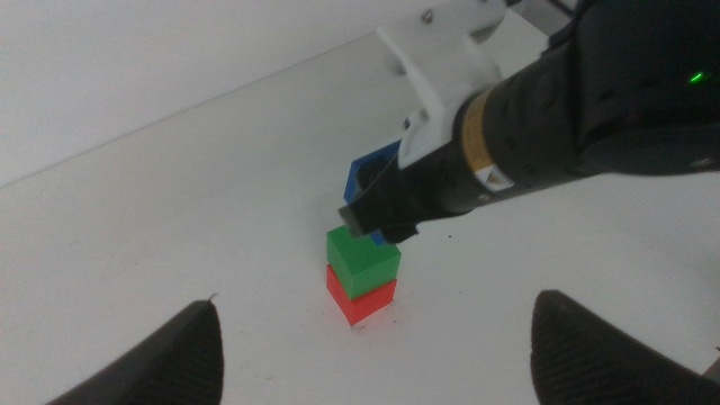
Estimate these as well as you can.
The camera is 49.2cm above the tabletop.
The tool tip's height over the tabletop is 37.8cm.
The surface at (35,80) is 12.0cm above the tabletop.
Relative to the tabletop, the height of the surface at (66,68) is 12.0cm.
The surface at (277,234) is 0.0cm above the tabletop.
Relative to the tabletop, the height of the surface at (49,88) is 10.4cm.
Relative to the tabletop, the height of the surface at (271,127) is 0.0cm.
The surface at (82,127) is 3.7cm above the tabletop.
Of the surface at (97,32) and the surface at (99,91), the surface at (99,91) is lower.
